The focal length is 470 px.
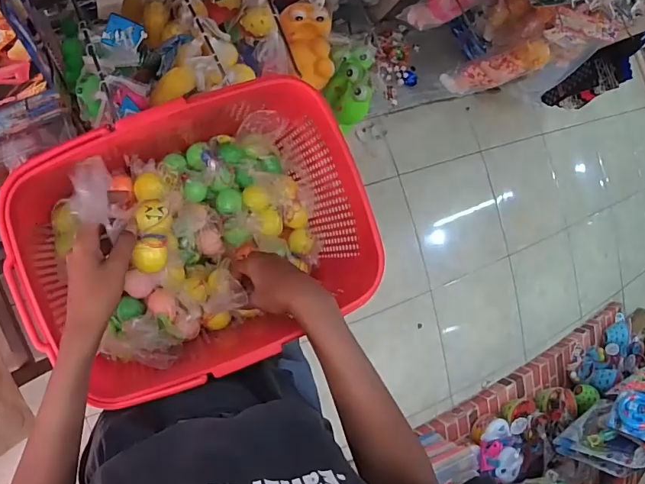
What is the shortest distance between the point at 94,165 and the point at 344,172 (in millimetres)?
283

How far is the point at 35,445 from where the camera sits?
337mm

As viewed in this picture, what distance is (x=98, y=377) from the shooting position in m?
0.51

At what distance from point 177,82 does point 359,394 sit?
504mm

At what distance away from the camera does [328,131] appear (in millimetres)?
546

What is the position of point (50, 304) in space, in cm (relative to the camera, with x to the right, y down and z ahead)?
(-30.5, 6.9, 46.4)

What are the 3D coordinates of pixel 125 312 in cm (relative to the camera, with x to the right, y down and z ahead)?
(-24.7, 8.9, 55.3)

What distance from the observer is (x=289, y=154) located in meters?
0.65

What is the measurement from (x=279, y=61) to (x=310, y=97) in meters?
0.22

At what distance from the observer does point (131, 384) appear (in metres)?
0.48

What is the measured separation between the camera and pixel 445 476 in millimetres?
1252

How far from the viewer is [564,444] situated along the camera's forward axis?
50.63 inches

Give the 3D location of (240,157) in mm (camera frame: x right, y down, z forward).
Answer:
(-111, -118, 643)

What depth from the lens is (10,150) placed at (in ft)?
2.92

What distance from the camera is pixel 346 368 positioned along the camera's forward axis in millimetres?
450
